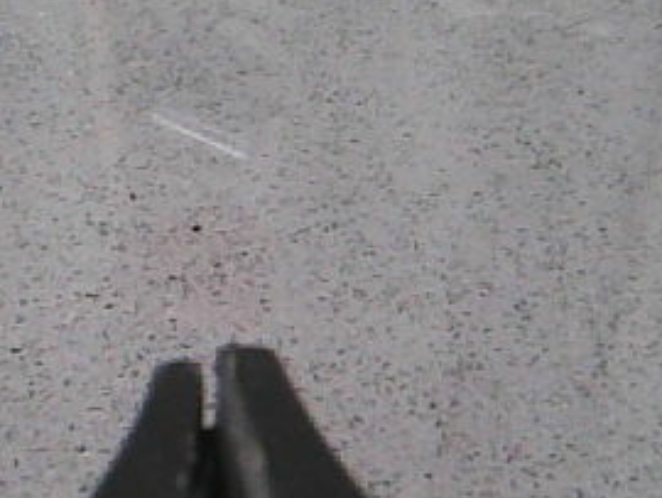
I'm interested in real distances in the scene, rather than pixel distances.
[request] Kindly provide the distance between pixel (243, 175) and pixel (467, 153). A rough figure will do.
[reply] Around 3 in, point to point.
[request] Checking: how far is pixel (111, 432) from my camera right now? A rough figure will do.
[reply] It's about 12 in away.
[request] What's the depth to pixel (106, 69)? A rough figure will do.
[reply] 18 in, roughly.
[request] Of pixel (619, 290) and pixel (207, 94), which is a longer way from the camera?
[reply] Pixel (207, 94) is farther.
